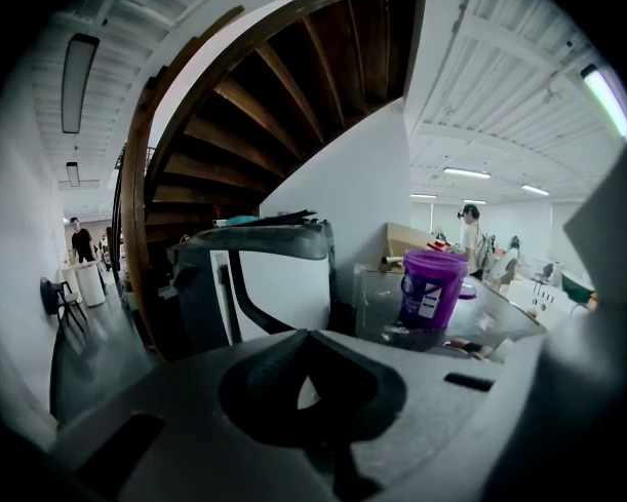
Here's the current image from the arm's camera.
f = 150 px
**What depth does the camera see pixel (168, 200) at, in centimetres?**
Approximately 84.3 centimetres

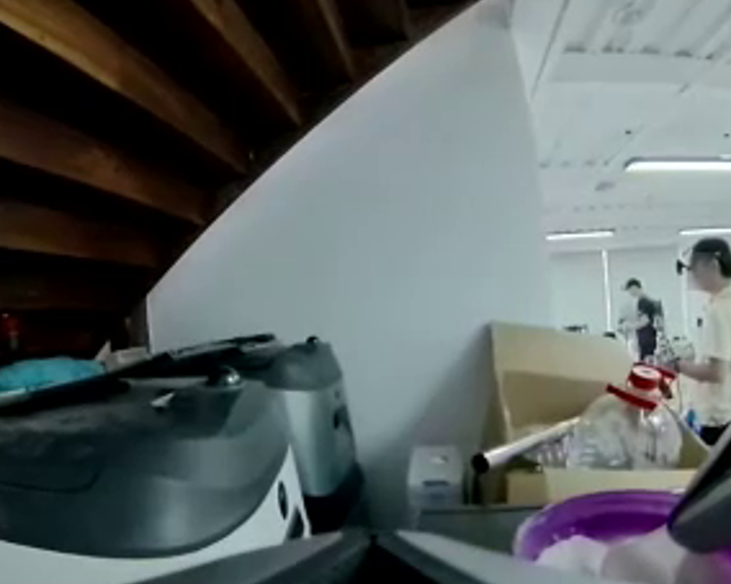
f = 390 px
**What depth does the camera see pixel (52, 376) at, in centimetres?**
Approximately 51.4 centimetres

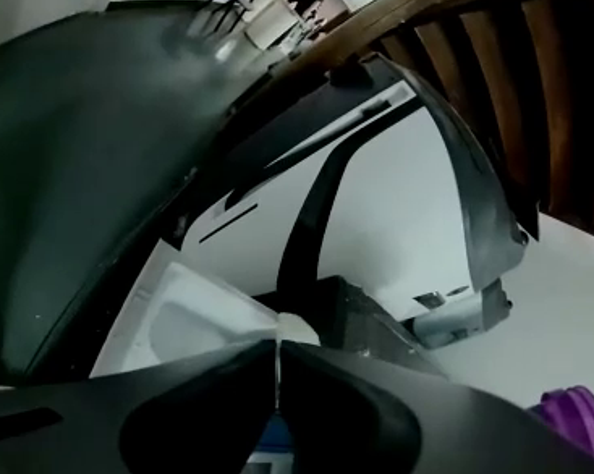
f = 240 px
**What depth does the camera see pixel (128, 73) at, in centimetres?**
Approximately 103.5 centimetres

